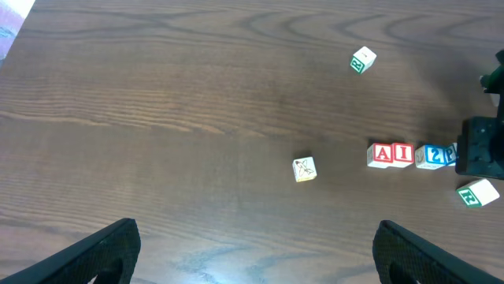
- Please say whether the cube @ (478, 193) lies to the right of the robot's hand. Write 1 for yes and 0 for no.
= 1
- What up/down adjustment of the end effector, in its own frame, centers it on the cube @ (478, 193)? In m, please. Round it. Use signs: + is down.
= 0.15
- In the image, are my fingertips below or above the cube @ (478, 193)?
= below
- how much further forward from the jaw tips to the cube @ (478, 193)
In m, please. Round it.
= 0.22
